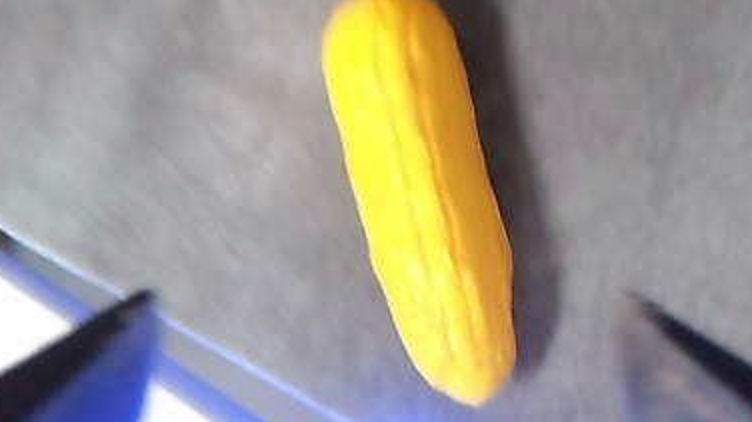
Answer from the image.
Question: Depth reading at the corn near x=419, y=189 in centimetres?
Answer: 27.1 cm.

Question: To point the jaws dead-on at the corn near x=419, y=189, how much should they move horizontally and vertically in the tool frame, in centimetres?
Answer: 0.4 cm right, 4.0 cm down.

